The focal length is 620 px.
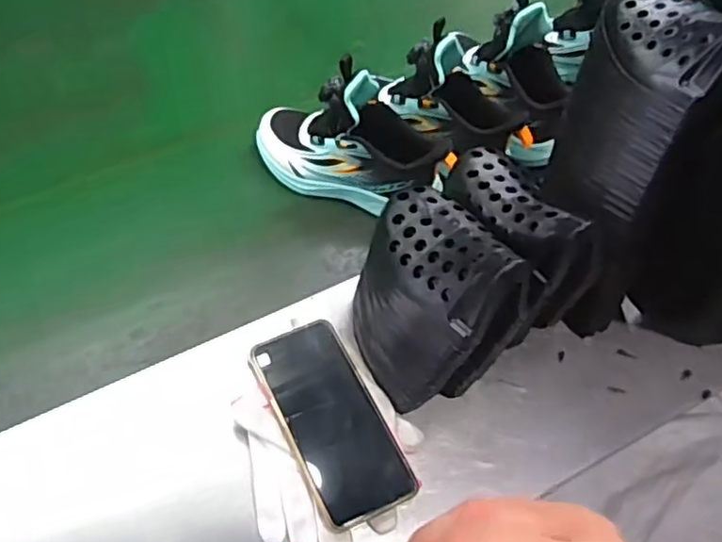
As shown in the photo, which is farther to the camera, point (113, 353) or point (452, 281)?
point (113, 353)

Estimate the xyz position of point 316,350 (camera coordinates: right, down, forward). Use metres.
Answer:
(-0.040, 0.066, 0.520)

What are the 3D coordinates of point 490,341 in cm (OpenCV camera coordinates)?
(9.1, 5.1, 46.5)

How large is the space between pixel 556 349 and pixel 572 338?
0.02 m

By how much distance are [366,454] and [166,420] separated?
0.16 meters

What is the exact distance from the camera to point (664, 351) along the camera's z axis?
1.966 ft

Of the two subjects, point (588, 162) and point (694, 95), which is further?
point (588, 162)

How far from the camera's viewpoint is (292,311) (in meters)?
0.55

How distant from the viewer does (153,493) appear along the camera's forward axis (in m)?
0.46

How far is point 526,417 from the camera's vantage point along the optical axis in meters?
0.54

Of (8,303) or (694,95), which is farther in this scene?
(8,303)

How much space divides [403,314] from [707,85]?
0.25 meters

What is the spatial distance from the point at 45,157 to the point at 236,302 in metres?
0.26

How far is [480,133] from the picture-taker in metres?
0.63

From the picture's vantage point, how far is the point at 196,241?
60.4cm

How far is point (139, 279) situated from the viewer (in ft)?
1.85

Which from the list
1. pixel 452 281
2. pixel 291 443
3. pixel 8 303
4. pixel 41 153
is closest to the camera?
pixel 452 281

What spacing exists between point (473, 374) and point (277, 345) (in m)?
0.16

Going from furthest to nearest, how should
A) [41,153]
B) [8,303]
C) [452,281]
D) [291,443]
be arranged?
[41,153], [8,303], [291,443], [452,281]

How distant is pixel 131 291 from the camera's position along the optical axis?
0.56m

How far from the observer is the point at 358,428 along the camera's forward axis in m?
0.49

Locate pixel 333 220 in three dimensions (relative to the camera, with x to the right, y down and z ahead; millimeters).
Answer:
(-31, -52, 638)

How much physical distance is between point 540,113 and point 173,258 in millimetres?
390
